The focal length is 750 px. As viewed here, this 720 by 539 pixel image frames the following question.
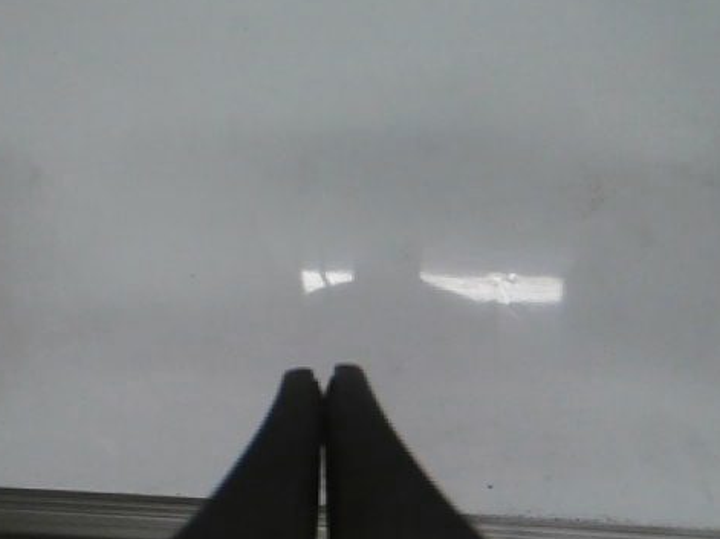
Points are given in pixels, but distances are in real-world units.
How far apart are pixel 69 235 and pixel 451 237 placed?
158mm

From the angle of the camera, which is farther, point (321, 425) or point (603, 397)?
point (603, 397)

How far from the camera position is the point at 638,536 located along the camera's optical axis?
0.30m

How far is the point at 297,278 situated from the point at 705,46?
18.2cm

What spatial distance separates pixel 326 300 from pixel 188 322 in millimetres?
58

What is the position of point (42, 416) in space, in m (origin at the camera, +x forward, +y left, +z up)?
(0.314, 0.133, -0.061)

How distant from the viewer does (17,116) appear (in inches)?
12.04

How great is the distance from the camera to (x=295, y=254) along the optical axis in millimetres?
304

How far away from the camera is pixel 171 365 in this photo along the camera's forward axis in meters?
0.31

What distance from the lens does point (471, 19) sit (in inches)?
11.58

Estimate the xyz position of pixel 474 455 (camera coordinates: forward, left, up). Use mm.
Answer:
(306, -45, -73)

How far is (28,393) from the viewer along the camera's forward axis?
12.34 inches

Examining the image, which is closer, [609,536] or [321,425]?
[321,425]

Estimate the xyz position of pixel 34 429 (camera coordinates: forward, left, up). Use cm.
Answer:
(31.5, 13.6, -6.7)

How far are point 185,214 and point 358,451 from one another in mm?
232

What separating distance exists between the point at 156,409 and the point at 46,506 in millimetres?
61

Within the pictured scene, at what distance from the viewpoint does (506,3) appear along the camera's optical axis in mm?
293

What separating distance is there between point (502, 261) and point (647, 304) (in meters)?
0.06

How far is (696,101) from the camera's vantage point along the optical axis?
292 millimetres

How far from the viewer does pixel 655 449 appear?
0.989 feet
